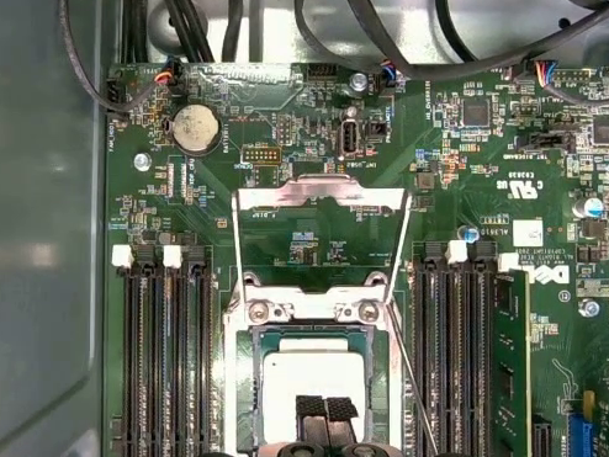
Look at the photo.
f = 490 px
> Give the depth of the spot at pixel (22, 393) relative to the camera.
About 14.9 centimetres
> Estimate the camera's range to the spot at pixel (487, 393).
About 21.1 centimetres
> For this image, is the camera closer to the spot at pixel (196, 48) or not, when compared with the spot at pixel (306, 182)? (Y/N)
N
